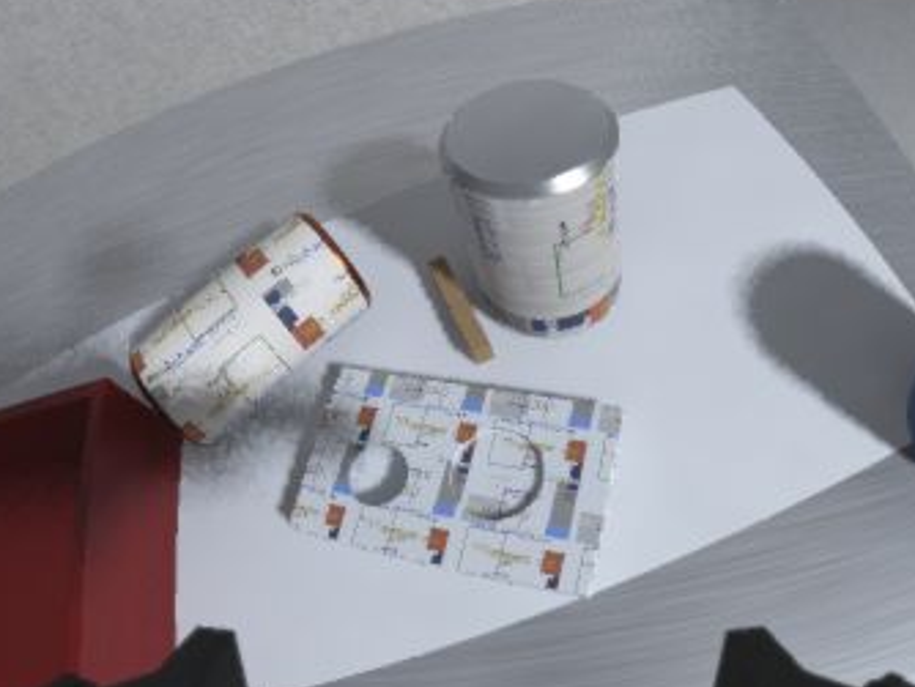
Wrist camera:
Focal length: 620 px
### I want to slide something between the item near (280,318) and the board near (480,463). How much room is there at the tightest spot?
1.6 centimetres

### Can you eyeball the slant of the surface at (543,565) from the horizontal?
0°

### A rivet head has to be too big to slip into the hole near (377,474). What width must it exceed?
3.1 centimetres

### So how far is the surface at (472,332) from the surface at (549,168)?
10.7 centimetres

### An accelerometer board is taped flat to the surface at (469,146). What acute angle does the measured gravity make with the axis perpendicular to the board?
0°

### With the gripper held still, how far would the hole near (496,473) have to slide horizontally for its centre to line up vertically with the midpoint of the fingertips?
9.1 centimetres

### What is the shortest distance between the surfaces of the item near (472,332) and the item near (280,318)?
3.5 centimetres

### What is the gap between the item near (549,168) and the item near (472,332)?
0.9 centimetres

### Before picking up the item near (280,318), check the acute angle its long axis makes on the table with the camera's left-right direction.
39°

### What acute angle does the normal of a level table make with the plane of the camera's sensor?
57°

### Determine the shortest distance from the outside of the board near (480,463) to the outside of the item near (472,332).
1.8 centimetres

